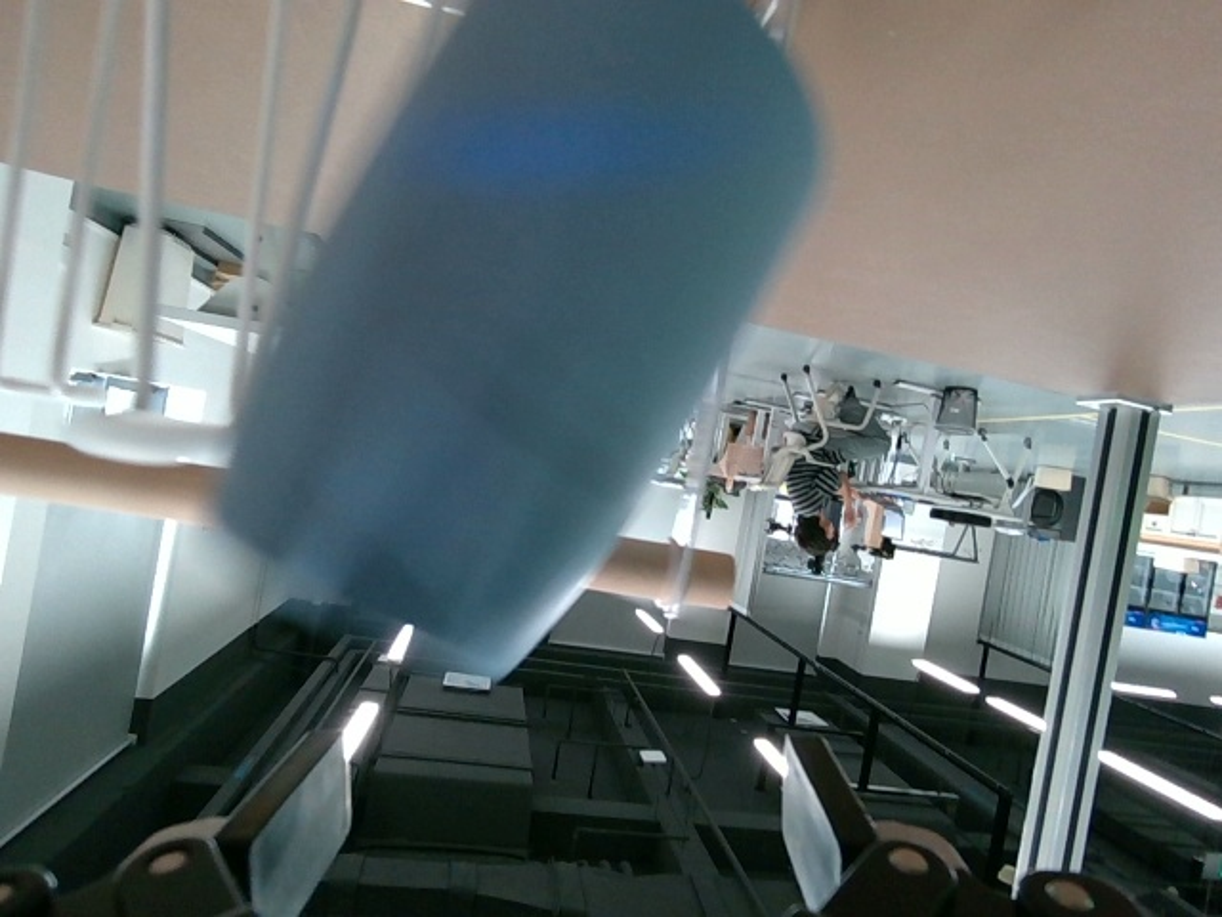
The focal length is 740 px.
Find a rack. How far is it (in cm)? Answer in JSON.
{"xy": [153, 214], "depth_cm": 36.2}
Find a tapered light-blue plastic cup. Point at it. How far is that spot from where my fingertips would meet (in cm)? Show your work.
Where the fingertips would meet: pixel (570, 746), depth: about 16.4 cm
Tapered light-blue plastic cup: pixel (526, 316), depth: about 9.9 cm
Forward = object depth - fingertip depth = 9.9 - 16.4 = -6.5 cm
Right of the fingertips: about -0.2 cm
Down from the fingertips: about -8.2 cm
Straight-line distance = sqrt(forward^2 + right^2 + down^2) = sqrt((-6.5)^2 + (-0.2)^2 + (-8.2)^2) = 10.5 cm
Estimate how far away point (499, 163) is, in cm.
9.7
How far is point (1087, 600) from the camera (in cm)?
68.9
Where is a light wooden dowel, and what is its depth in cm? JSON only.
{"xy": [98, 474], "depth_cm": 16.0}
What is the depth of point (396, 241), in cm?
9.8
